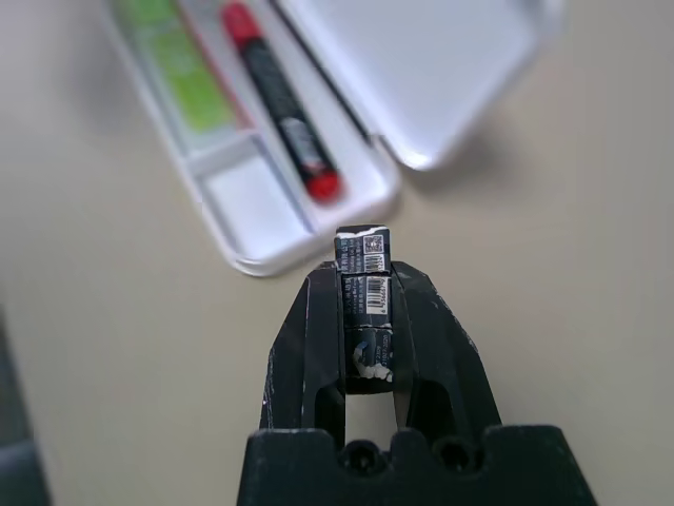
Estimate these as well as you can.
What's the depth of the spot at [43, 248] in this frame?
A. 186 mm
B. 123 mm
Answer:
A.
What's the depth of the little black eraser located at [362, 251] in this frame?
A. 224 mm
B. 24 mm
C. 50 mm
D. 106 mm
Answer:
D.
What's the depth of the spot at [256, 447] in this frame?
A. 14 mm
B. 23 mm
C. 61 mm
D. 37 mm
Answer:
C.
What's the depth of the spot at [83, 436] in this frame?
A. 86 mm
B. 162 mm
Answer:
B.
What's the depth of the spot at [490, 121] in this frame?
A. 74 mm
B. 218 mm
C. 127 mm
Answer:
B.
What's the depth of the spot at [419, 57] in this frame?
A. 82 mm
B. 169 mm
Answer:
B.
